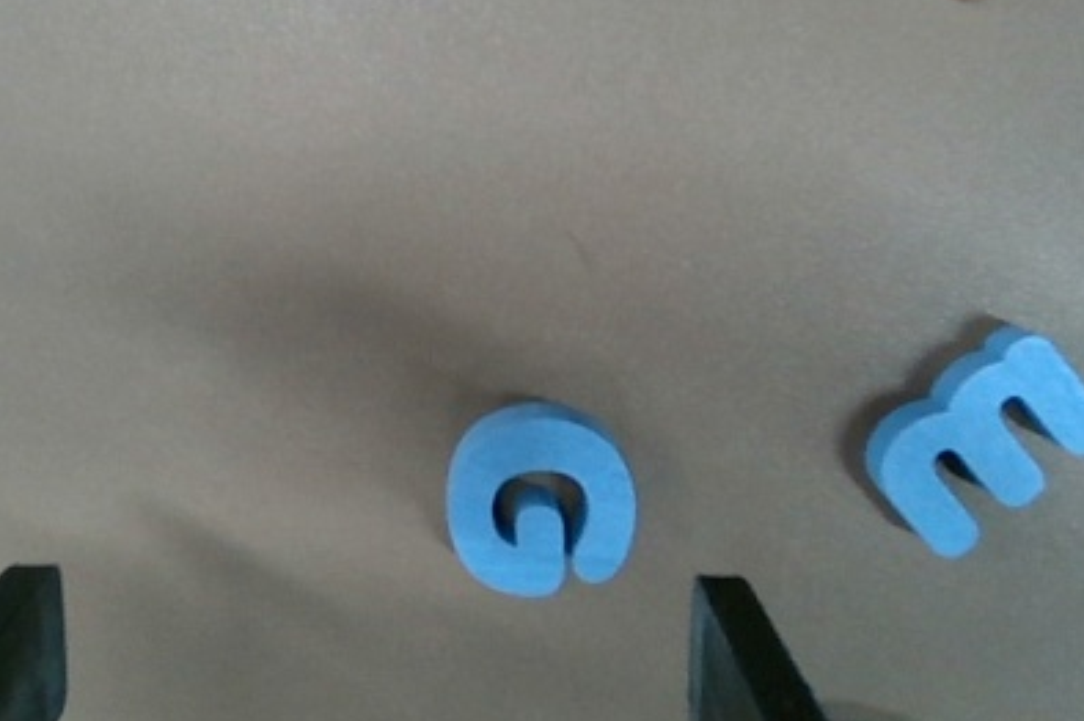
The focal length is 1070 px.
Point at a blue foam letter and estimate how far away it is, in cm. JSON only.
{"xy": [521, 441], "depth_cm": 17.7}
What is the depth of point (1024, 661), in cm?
19.0
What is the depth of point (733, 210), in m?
0.18
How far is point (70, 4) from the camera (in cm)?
17.4
